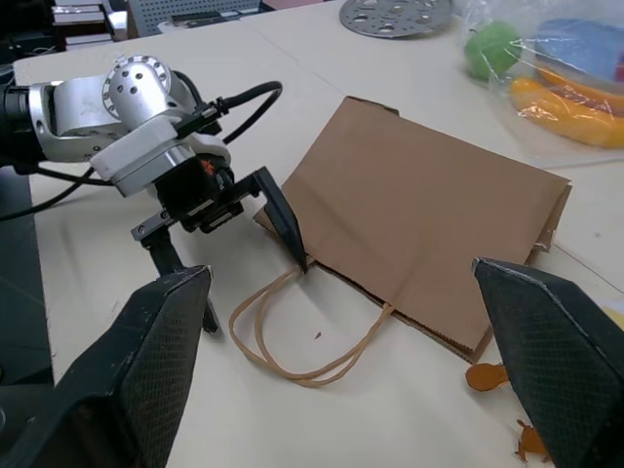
**Is distance camera to pixel column 451, row 396 smaller than 10 cm? Answer in JSON.**
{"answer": false}

**What's the distance to pixel column 395, row 356 from the camera position? In centimetres, please. Answer in JSON.**
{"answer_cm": 26.2}

**What's the camera's distance to pixel column 333, row 70? In centimetres, please. Answer in JSON.**
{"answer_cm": 56.5}

**How much more depth does pixel column 587, row 50 have than pixel column 161, row 425? In centimetres, please. Answer in JSON.**
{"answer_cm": 40.1}

**Which one is more in the foreground, pixel column 470, row 155 or pixel column 162, row 419? Answer in JSON.**
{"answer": "pixel column 162, row 419"}

**How far is pixel column 162, row 419 to pixel column 333, row 70? In centimetres, please. Answer in JSON.**
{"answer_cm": 57.1}

